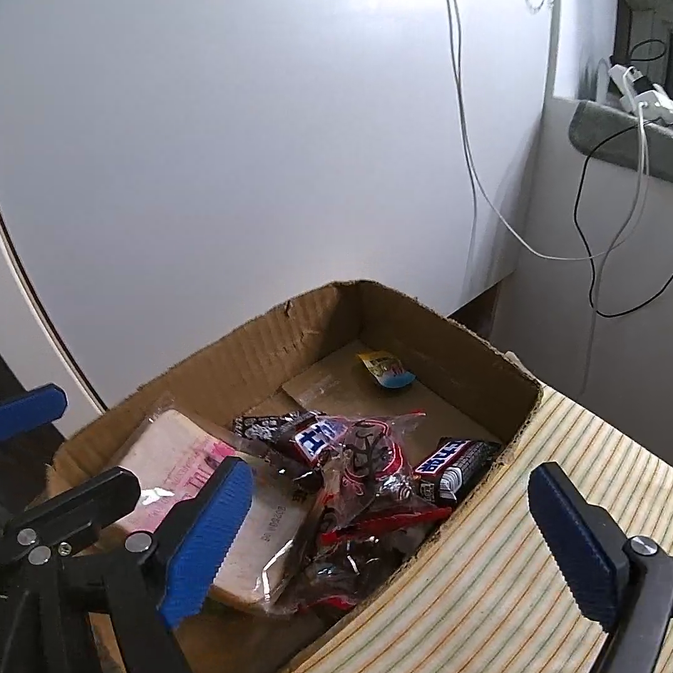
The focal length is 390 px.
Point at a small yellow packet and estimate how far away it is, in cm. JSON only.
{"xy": [385, 369], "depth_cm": 26.3}
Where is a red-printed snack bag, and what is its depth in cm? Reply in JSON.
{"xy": [373, 466], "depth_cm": 15.5}
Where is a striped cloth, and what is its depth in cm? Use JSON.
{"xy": [511, 622], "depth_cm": 16.4}
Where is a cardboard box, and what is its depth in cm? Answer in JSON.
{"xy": [423, 334], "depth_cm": 26.4}
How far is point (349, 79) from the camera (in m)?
0.240
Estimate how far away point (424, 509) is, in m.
0.152
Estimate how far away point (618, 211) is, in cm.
43.8
